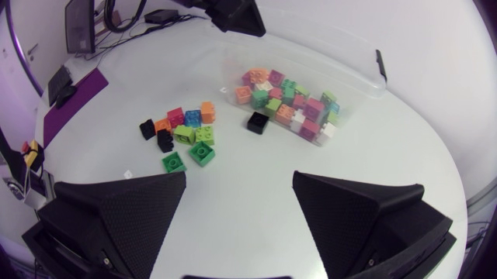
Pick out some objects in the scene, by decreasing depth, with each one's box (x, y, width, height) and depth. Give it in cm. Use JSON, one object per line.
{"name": "orange toy brick", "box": [235, 86, 17, 18], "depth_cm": 34.0}
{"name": "orange toy brick", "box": [200, 102, 15, 22], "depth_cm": 33.4}
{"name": "black toy brick", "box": [247, 112, 22, 23], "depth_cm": 32.7}
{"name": "pink toy brick", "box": [167, 107, 17, 22], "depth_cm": 32.6}
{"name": "orange toy brick", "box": [155, 118, 17, 15], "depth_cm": 32.6}
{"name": "lime green toy brick", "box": [251, 90, 18, 19], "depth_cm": 32.6}
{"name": "black toy brick", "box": [140, 119, 15, 21], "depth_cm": 31.8}
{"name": "orange toy brick", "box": [275, 104, 20, 22], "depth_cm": 31.7}
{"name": "lime green toy brick", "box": [265, 98, 17, 21], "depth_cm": 31.5}
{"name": "lime green toy brick", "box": [196, 126, 18, 20], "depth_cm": 31.2}
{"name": "pink toy brick", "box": [299, 119, 21, 23], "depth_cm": 30.3}
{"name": "green toy brick", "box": [189, 141, 26, 26], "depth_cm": 29.9}
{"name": "lime green toy brick", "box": [174, 125, 21, 20], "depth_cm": 29.7}
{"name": "pink toy brick", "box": [269, 88, 14, 12], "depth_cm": 28.7}
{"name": "green toy brick", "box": [162, 152, 24, 21], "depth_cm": 28.3}
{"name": "orange toy brick", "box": [248, 68, 21, 16], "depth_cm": 28.2}
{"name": "pink toy brick", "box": [304, 98, 21, 24], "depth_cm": 26.3}

